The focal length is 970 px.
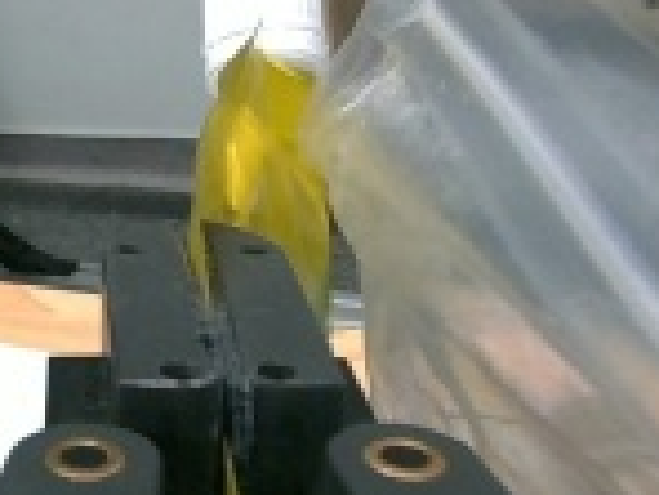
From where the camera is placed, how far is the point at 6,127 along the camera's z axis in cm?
164.8

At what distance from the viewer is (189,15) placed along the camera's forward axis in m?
1.435

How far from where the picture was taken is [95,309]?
493 mm

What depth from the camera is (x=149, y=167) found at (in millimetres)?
1635
